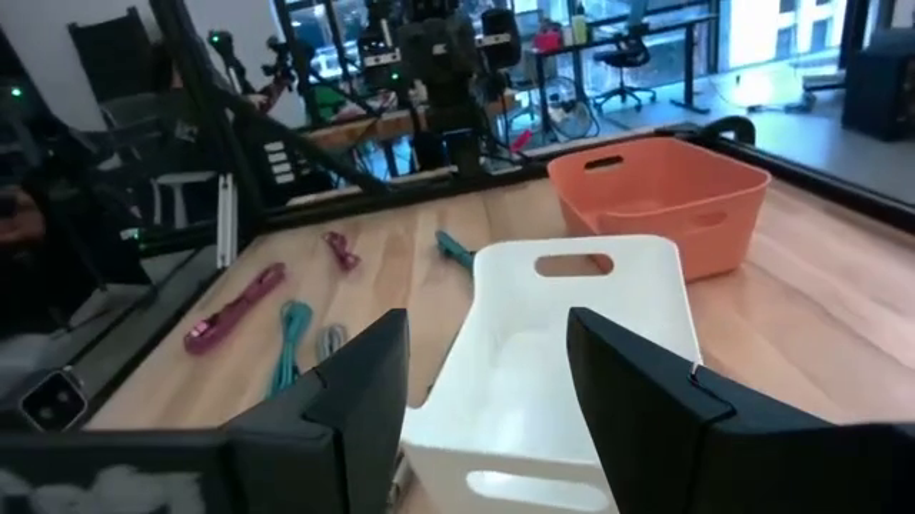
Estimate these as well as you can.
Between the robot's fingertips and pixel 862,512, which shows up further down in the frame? In the frame, pixel 862,512 appears further down.
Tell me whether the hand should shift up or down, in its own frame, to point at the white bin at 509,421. It's down.
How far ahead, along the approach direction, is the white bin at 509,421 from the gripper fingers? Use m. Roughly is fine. 0.15 meters more.
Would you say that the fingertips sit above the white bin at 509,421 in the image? Yes.
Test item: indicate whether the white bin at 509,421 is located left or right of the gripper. It's right for the white bin at 509,421.
